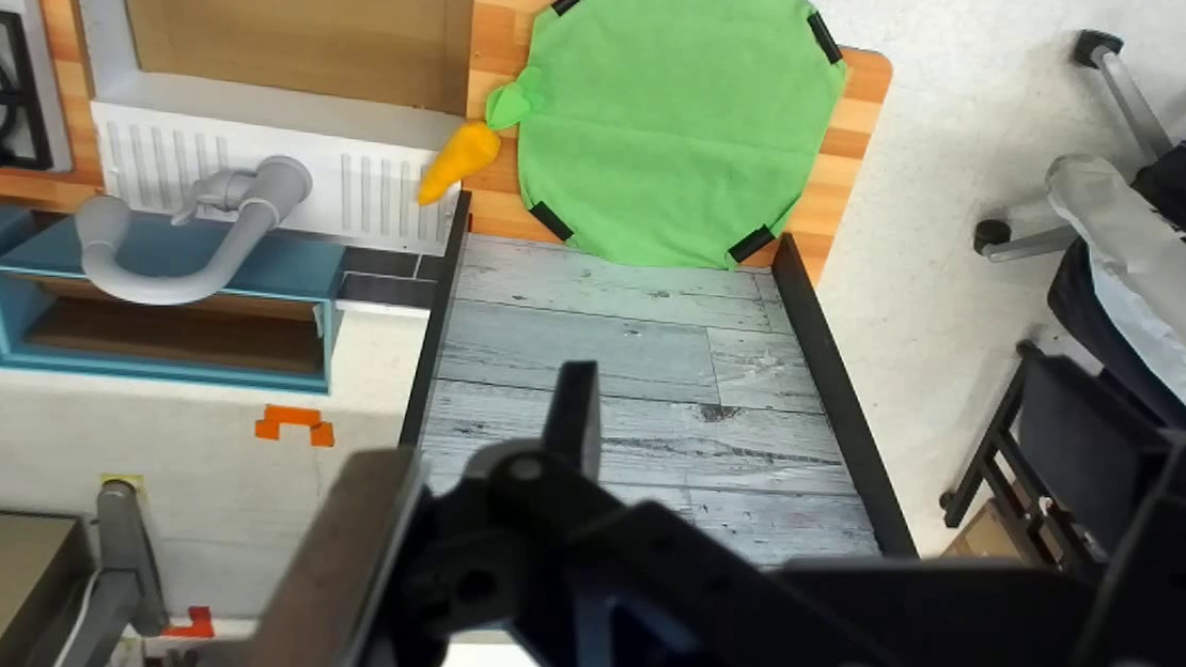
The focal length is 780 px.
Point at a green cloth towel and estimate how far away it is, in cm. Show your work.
Position in the image: (675, 92)
Edge pixels: (500, 88), (817, 151)
Span in pixels = √((817 - 500)² + (151 - 88)²) = 323 px
True span ≈ 31.4 cm
Depth = focal length · true span / span in pixels = 780 · 31.4 / 323 = 75.8 cm
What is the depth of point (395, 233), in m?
0.81
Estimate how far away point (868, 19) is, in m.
1.27
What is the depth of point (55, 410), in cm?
161.5
